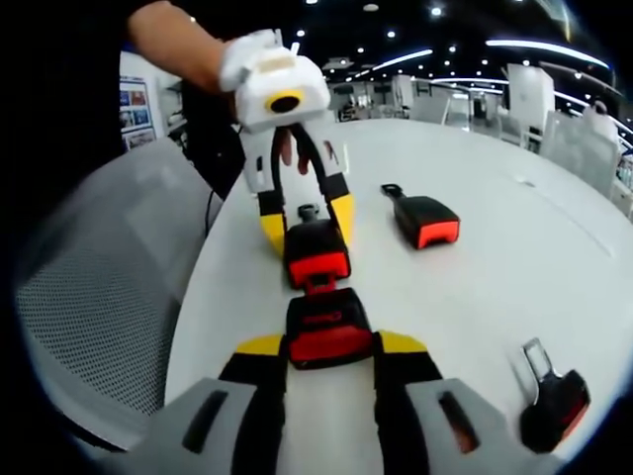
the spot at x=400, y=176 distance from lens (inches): 13.5
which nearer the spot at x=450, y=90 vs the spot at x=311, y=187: spot at x=311, y=187
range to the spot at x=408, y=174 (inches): 13.5
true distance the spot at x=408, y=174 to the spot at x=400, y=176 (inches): 0.8
